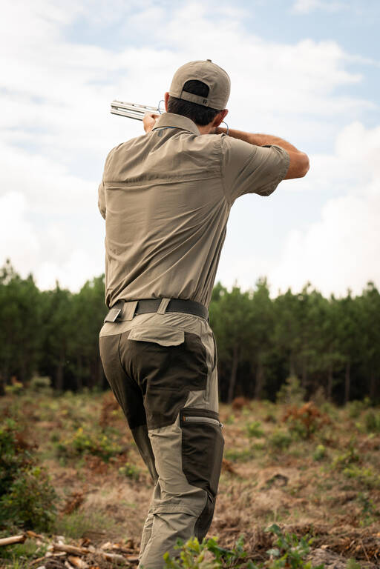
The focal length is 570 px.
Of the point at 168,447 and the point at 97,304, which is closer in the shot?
the point at 168,447

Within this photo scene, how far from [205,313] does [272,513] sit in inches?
173

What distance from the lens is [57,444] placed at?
10.0 meters

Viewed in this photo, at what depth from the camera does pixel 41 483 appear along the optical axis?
18.9ft

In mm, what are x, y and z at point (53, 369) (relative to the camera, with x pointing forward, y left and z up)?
(33250, 7956, -4964)

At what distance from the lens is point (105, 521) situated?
5520 mm

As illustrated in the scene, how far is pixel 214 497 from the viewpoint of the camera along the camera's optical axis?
2199 mm

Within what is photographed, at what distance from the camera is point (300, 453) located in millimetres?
10023

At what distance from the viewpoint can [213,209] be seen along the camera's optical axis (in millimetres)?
2273

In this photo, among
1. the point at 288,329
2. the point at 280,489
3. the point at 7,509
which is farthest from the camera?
the point at 288,329

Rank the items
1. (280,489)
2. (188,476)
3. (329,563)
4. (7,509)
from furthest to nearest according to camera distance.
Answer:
1. (280,489)
2. (7,509)
3. (329,563)
4. (188,476)

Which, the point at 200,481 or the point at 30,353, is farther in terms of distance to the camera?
the point at 30,353

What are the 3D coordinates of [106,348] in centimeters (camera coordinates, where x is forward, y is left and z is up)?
(234, 34, -26)

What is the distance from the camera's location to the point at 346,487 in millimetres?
7352

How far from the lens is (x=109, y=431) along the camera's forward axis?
1125 centimetres

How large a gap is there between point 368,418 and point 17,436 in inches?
381

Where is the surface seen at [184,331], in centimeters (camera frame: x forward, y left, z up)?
(216, 2, -18)

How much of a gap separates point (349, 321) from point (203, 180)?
1097 inches

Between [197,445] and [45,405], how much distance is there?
1718 cm

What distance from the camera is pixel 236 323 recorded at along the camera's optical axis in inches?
1186

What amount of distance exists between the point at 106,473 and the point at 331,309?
23.7 metres

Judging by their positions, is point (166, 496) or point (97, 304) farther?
point (97, 304)

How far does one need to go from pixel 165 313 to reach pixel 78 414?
46.1 feet
